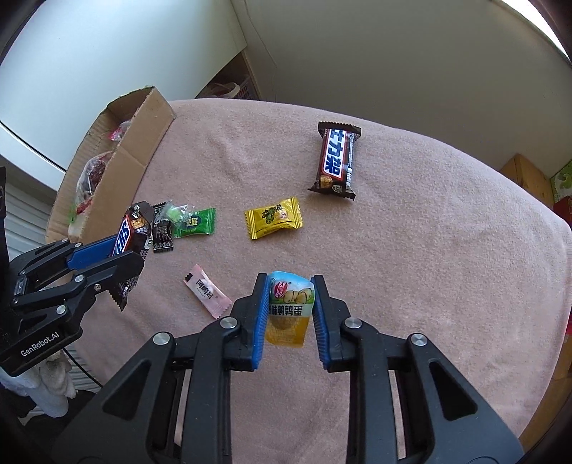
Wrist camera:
**Question:** Is the cardboard box seen at [143, 143] or the surface at [237, 354] the nearer one?
**Answer:** The surface at [237, 354].

**Question:** Tell me the distance between the camera and the surface at [313, 232]. Roughly is fine. Spell it out.
**Answer:** One hundred eighty millimetres.

**Question:** Depth check: is the surface at [325, 373] in front of the surface at [167, 262] from the camera's point of view? Reply YES or NO.
**Answer:** YES.

**Question:** camera to the surface at [179, 181] distance pls
Roughly is fine. Spell it out.
**Answer:** Two hundred twenty-five millimetres.

